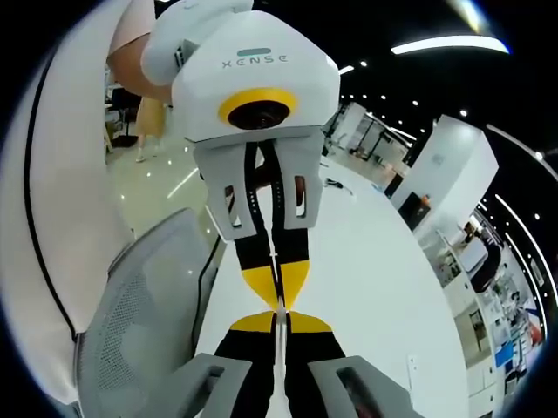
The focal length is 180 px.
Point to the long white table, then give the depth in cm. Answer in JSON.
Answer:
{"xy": [375, 287], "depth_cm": 53.9}

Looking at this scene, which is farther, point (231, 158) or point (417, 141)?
point (417, 141)

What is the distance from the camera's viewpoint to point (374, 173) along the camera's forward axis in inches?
184.55

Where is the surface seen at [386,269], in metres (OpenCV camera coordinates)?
(0.436, 0.189, 0.644)

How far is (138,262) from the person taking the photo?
0.201m

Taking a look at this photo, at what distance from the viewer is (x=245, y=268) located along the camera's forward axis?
132mm

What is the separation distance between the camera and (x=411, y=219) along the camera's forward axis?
6.774 ft

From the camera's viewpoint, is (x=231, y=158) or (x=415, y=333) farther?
(x=415, y=333)

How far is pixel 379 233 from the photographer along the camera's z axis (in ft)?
2.795

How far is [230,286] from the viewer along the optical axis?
1.209 feet

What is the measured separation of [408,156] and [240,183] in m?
3.917

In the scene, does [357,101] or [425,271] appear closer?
[425,271]

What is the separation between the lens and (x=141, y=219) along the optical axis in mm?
1616

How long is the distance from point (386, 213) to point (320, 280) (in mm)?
950

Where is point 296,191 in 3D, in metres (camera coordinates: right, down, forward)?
(0.011, -0.021, 0.119)

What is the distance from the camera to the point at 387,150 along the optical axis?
4.611 metres

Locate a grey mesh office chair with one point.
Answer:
[148, 313]

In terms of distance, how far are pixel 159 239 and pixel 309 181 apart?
0.830 ft

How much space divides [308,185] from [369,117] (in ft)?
20.356
